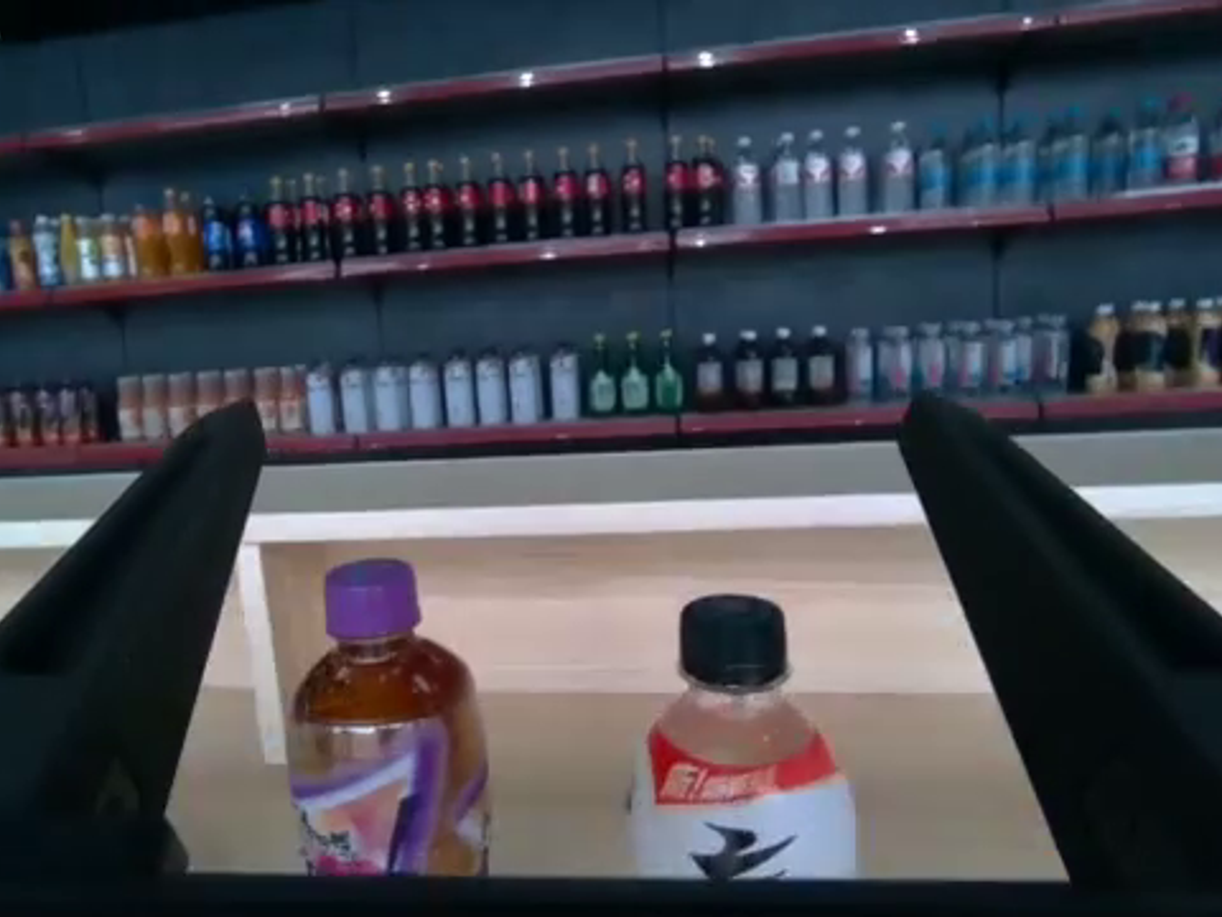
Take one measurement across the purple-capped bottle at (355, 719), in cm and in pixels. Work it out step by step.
True size: about 5.3 cm
Opposite edges: (288, 723), (479, 714)
Size in pixels = sqrt((479 - 288)^2 + (723 - 714)^2) = 191 px
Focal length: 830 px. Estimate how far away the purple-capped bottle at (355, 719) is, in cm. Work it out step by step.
Distance = focal length * true size / size in pixels = 830 * 5.3 / 191 = 23.0 cm
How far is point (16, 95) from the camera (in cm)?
220.5
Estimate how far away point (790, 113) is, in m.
1.876
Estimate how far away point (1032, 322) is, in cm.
178.8
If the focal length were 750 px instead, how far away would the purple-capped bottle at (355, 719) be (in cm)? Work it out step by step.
Distance = focal length * true size / size in pixels = 750 * 5.3 / 191 = 20.8 cm
